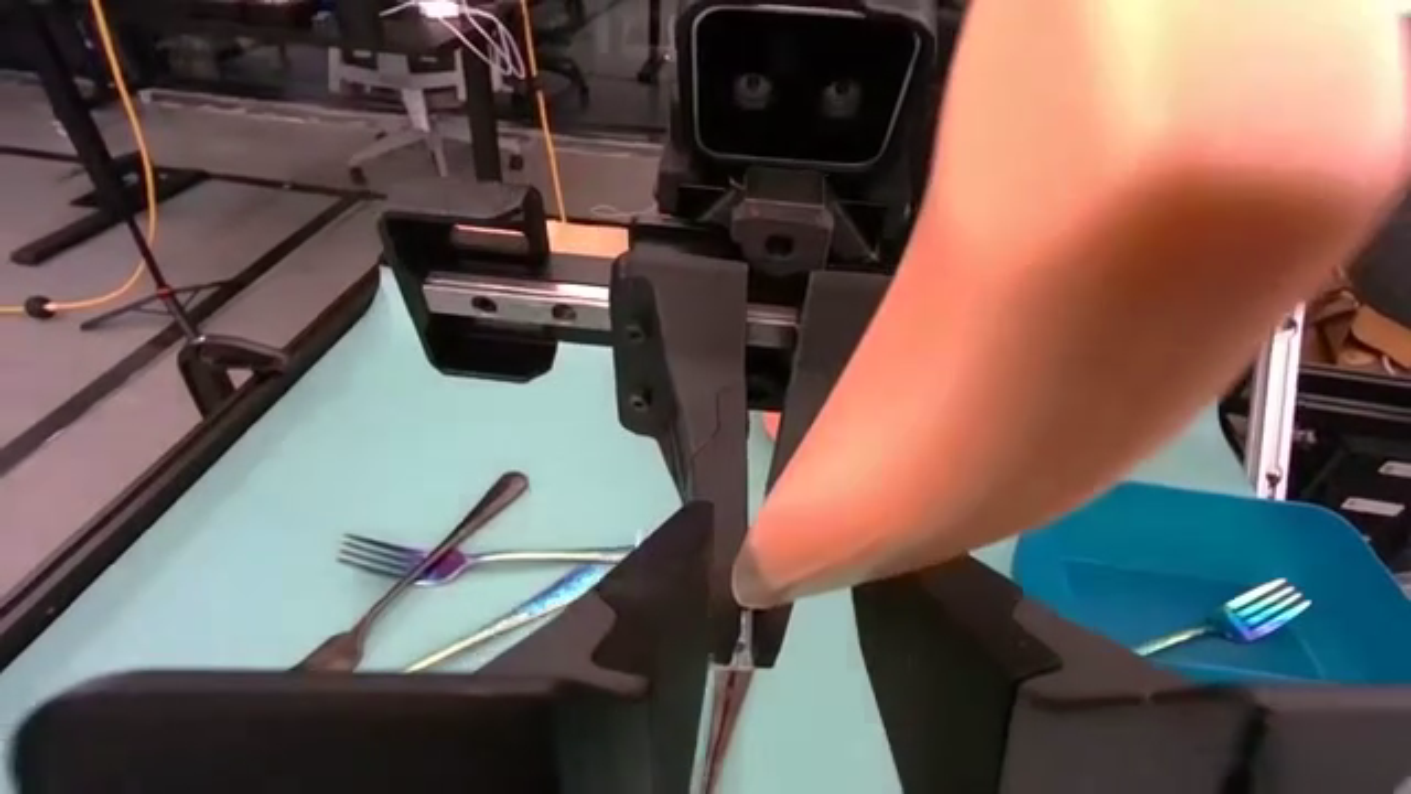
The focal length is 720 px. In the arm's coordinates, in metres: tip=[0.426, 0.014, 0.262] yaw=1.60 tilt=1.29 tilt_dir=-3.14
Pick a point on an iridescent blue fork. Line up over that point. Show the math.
Iridescent blue fork: pixel (1257, 614)
Spot straight below the gripper: (754, 645)
Offset right in the picture ≈ 0.322 m
Offset up in the picture ≈ 0.179 m
Picture right, in the arm's axes = (cos(yaw), sin(yaw)) = (cos(1.60), sin(1.60)) = (-0.029, 1.000)
Picture up, in the arm's axes = (-sin(yaw), cos(yaw)) = (-1.000, -0.029)
Move = offset right × picture right + offset up × picture up = 0.322 × (-0.029, 1.000) + 0.179 × (-1.000, -0.029) = (-0.188, 0.317) m
Target = tip + move = (0.426, 0.014) + (-0.188, 0.317) = (0.238, 0.331) m
Distance to move = √((-0.188)² + 0.317²) = 0.369 m
Lined up already (within 0.02 m)? 0.369 ≥ 0.02, so no
